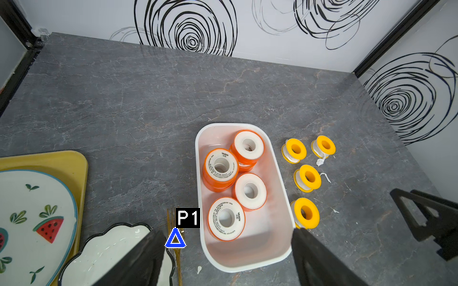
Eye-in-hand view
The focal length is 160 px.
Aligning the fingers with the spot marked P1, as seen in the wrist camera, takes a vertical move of 17.6 cm down.
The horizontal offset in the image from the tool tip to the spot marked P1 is 9.1 cm to the left.
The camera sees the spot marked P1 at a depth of 28.1 cm.
